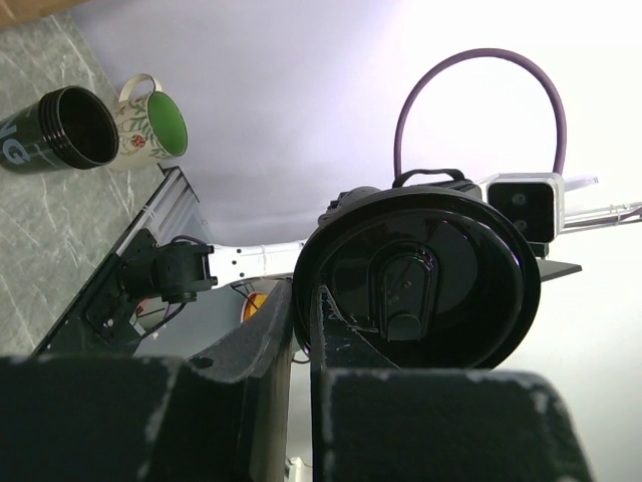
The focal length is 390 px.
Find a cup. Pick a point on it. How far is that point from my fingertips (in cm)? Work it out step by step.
Where the fingertips would meet: pixel (304, 290), depth ≈ 14.9 cm
Cup: pixel (50, 143), depth ≈ 41.8 cm
Ahead = object depth − fingertip depth = 41.8 − 14.9 = 26.9 cm
Right of the fingertips ≈ -28.4 cm
Down from the fingertips ≈ -12.6 cm
Total distance = √(ahead² + right² + down²) = √(26.9² + (-28.4)² + (-12.6)²) = 41.1 cm
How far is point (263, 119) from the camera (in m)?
0.732
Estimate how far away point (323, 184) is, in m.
0.811
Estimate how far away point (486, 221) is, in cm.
13.3
